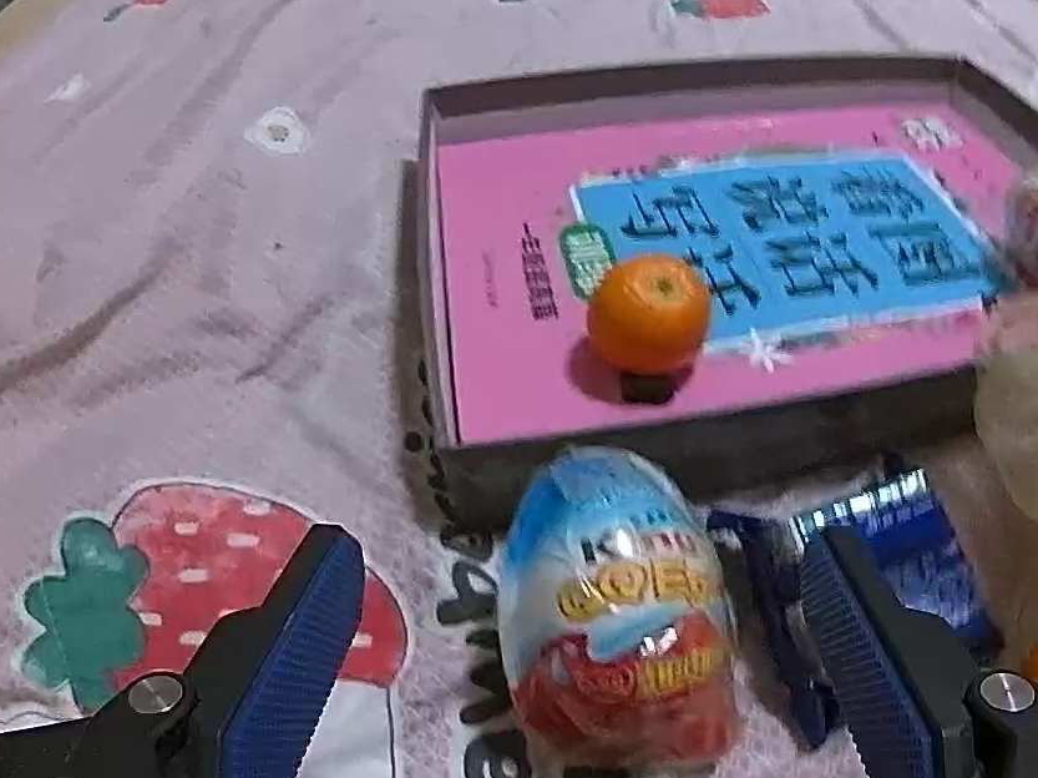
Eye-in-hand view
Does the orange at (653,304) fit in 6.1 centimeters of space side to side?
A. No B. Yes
B
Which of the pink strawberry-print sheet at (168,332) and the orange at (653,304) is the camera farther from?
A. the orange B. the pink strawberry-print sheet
B
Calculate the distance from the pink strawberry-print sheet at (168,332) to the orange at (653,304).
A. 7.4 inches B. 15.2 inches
A
